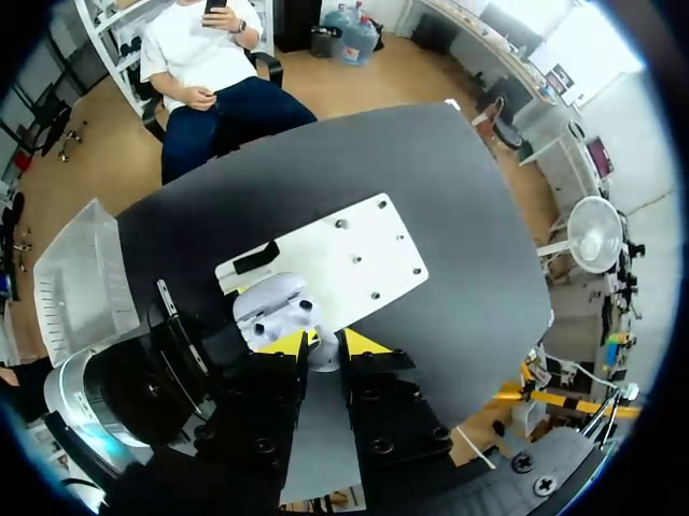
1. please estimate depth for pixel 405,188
Around 38.2 cm.
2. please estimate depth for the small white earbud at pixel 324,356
Around 11.0 cm.
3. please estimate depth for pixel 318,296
Around 32.0 cm.
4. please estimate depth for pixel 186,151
Around 58.9 cm.
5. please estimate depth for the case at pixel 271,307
Around 13.1 cm.
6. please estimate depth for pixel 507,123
Around 112.7 cm.
